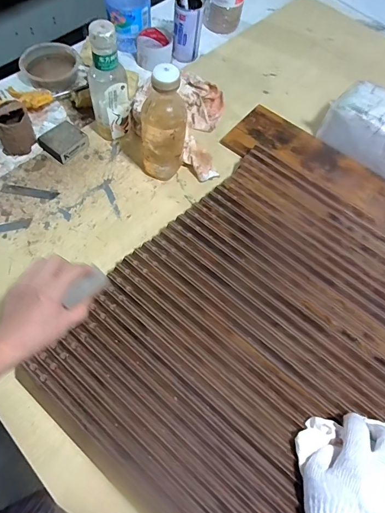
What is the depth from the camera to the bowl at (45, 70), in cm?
75.9
